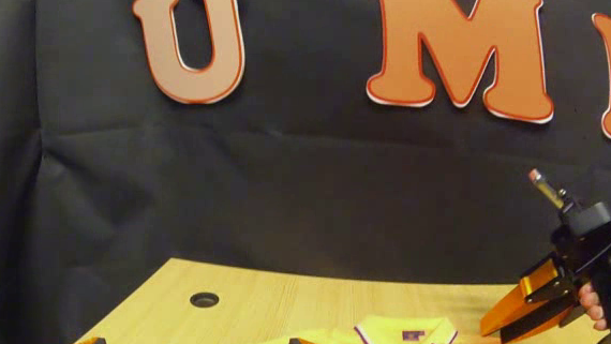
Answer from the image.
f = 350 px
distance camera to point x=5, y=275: 20.6 inches
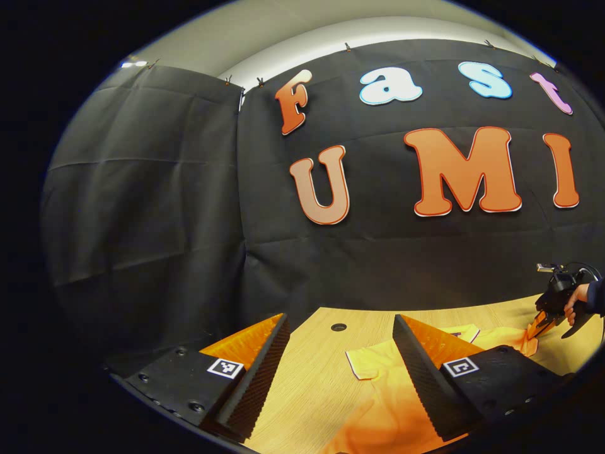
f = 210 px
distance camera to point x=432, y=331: 3.8 inches
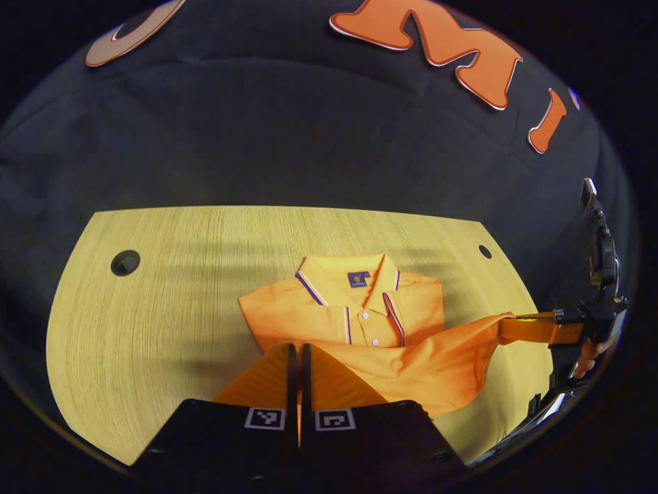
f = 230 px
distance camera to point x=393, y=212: 21.6 inches
